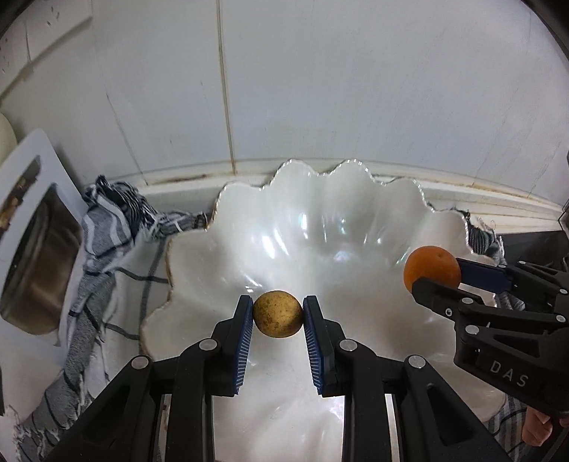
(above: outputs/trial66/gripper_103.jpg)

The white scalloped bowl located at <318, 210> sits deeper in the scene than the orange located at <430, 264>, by 8 cm.
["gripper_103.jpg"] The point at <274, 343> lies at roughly 16 cm from the camera.
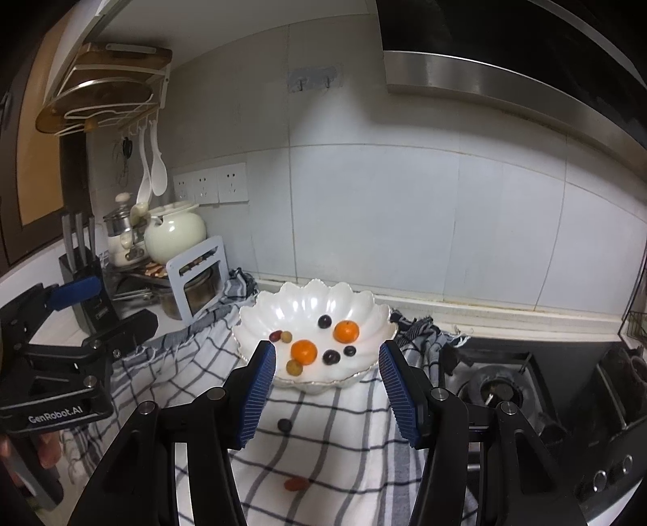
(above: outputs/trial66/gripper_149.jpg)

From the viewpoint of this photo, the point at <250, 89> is 41 cm away.
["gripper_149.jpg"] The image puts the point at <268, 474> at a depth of 23 cm.
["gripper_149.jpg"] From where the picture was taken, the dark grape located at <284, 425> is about 30 cm away.
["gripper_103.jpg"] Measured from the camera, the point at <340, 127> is 20 cm away.
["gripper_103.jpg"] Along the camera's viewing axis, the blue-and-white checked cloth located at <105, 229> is 18 cm out.
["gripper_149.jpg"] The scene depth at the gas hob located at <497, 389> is 27 cm.
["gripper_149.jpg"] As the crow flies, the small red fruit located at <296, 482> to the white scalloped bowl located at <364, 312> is 35 cm.
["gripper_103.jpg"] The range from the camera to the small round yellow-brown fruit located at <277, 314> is 11 cm.
